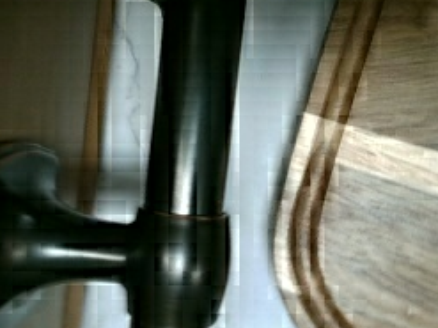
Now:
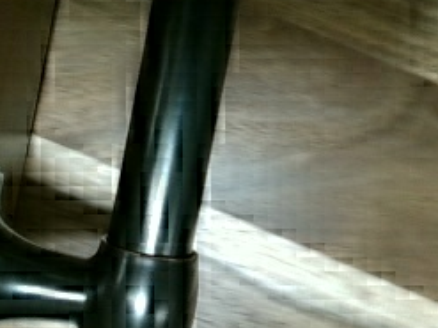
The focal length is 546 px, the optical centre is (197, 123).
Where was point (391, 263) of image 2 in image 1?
out of view
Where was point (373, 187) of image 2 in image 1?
out of view
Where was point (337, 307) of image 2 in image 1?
out of view
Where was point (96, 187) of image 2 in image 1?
out of view
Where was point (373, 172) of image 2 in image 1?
out of view
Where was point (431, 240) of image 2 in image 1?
out of view
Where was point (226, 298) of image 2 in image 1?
out of view
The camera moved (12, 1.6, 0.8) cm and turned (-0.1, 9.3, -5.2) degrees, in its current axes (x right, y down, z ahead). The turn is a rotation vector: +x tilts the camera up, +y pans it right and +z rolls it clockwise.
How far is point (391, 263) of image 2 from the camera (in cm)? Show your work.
Same point in image 1: out of view, so can't triangulate
Depth: about 20.1 cm
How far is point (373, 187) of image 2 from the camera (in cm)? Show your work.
Same point in image 1: out of view, so can't triangulate
Depth: about 20.1 cm
